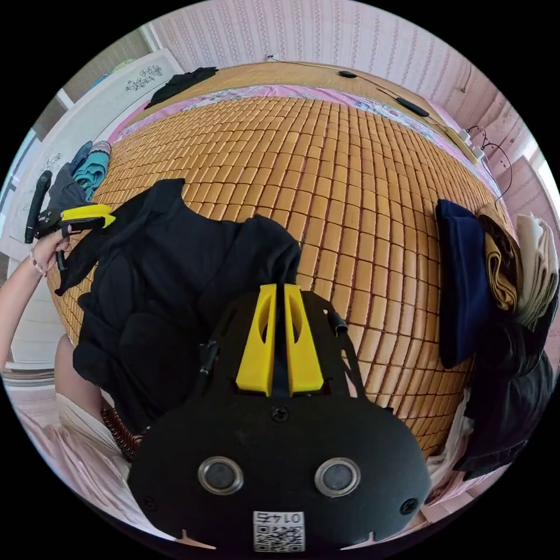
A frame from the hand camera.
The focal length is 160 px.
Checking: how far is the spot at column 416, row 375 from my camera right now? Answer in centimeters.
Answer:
16.0 cm
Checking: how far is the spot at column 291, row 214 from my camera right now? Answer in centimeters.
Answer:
20.9 cm
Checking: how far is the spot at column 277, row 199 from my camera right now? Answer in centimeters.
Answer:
21.5 cm
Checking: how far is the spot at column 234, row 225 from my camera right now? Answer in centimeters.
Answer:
20.4 cm
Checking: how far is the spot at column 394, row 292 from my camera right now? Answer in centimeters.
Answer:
18.2 cm
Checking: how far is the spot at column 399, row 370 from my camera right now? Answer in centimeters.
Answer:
16.4 cm
